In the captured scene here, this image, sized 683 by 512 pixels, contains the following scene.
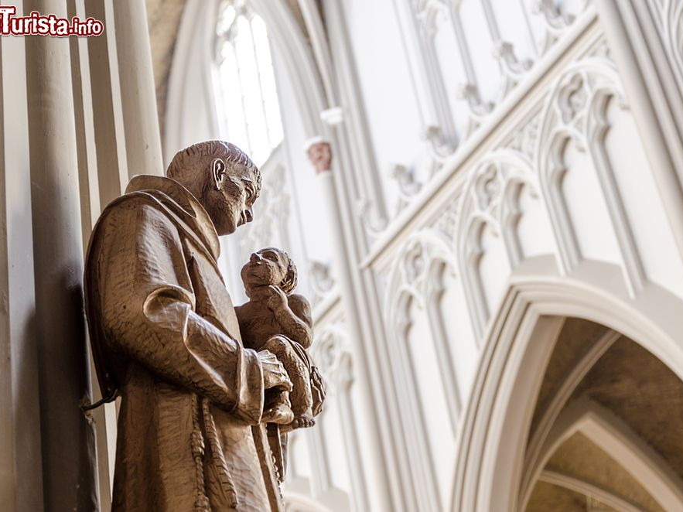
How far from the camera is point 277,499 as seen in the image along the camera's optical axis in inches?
60.6

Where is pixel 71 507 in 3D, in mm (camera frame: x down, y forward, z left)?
(392, 1577, 420)

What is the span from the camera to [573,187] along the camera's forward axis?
20.6 ft

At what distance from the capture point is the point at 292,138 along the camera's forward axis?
409 inches

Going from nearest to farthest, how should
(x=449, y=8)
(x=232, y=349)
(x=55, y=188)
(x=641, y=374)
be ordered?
(x=232, y=349) < (x=55, y=188) < (x=449, y=8) < (x=641, y=374)

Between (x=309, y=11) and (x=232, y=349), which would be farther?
(x=309, y=11)

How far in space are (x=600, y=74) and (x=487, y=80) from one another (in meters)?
1.37

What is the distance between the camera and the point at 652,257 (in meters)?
5.64

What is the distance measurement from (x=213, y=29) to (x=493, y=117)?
6.46 meters

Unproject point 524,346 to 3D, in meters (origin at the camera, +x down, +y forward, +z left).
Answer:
(0.60, 6.78, -1.22)

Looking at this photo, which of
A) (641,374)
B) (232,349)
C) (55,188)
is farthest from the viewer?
(641,374)

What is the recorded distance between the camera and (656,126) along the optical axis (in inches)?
213

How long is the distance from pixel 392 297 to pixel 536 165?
1953 mm

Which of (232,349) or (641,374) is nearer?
(232,349)

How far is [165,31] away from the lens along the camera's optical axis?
13.1m

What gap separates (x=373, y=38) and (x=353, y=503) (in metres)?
3.99

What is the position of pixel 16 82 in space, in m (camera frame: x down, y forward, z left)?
(-0.32, 1.87, 0.60)

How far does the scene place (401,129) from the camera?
328 inches

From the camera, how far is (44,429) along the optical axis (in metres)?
1.61

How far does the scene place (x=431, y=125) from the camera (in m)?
7.59

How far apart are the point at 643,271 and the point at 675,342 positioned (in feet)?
1.68

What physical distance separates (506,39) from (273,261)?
5.57 meters

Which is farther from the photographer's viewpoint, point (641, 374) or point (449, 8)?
point (641, 374)
